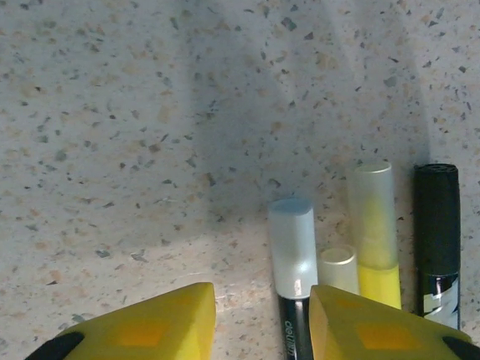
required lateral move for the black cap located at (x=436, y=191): right
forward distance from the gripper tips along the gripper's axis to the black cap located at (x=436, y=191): 3.1 centimeters
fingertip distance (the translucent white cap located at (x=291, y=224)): 2.6 centimeters
